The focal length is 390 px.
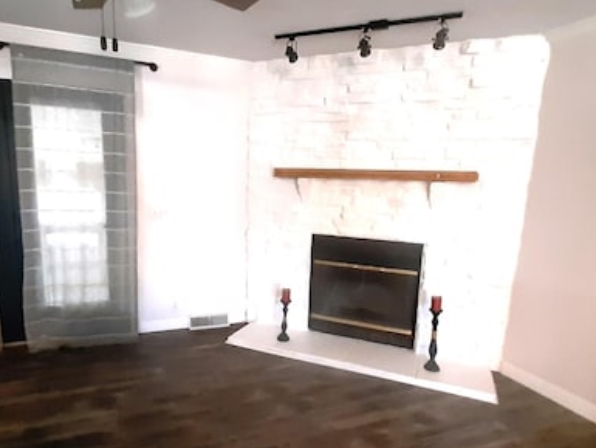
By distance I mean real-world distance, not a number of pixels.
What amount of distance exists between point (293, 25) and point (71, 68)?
160 cm

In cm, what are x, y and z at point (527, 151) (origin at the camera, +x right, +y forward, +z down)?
(155, 269, -48)

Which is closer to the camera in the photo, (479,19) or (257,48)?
(479,19)

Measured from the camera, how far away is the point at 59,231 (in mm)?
2867

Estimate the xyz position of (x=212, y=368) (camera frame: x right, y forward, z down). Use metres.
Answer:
(-0.63, 2.78, 1.07)

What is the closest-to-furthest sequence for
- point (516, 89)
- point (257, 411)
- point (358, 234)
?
point (257, 411)
point (516, 89)
point (358, 234)

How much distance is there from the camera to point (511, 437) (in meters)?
2.12

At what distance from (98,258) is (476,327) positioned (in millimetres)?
2950

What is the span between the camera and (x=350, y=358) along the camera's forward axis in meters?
2.92

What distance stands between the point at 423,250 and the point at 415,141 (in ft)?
2.70

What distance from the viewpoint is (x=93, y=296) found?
119 inches

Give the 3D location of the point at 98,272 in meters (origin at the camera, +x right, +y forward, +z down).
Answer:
(-1.58, 3.00, 0.39)

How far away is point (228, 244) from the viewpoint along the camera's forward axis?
3.57 m

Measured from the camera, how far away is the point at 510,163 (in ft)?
8.96

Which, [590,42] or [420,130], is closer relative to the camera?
[590,42]

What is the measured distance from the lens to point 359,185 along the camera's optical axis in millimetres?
3162

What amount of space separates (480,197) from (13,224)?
344 centimetres

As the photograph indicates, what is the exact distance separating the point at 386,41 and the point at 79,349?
3.28 m

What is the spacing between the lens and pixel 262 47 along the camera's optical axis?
305 cm

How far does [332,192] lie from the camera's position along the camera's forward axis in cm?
327

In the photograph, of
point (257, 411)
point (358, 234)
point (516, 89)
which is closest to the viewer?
point (257, 411)

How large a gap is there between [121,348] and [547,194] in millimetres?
3305

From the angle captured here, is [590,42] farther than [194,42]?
No
